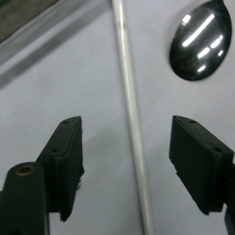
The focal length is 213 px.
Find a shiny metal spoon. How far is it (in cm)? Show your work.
Pixel: (200, 44)
Endpoints: (177, 28), (227, 50)
Apparent size = √((227 − 177)² + (50 − 28)²) = 55 px
Real size ≈ 3.8 cm
Distance = focal length × real size ÷ apparent size = 213 × 3.8 ÷ 55 = 14.7 cm
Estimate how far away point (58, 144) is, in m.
0.077
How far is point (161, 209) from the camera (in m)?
0.142
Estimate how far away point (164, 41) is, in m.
0.148
